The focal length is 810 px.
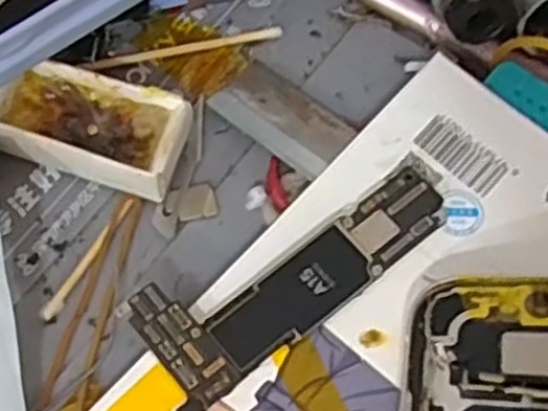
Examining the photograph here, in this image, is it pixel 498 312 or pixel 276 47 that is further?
pixel 276 47

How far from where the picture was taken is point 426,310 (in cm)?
18.5

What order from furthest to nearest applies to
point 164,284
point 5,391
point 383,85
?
point 383,85, point 164,284, point 5,391

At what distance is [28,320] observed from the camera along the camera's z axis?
186mm

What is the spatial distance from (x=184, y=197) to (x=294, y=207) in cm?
2.8

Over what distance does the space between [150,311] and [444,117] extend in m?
0.088

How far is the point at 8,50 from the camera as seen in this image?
18.0 centimetres

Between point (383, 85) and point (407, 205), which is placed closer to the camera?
point (407, 205)

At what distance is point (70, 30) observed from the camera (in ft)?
0.614

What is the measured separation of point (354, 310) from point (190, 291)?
0.038 m

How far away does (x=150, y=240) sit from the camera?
199mm

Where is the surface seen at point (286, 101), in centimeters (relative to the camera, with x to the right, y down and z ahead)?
(0.3, -2.7, 21.6)

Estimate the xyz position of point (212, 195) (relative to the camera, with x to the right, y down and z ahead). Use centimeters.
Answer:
(-1.6, -0.3, 20.6)

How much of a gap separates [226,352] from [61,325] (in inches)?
1.65

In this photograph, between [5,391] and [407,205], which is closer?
[5,391]

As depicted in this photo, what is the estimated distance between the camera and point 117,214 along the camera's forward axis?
0.200 m

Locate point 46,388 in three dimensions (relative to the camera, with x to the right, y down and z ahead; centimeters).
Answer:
(-5.2, 4.2, 17.9)

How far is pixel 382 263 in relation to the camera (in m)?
0.190

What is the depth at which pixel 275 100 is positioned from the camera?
216 mm

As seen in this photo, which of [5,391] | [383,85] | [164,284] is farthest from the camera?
[383,85]

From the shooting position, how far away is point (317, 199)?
0.200 metres

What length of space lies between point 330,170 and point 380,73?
0.038m
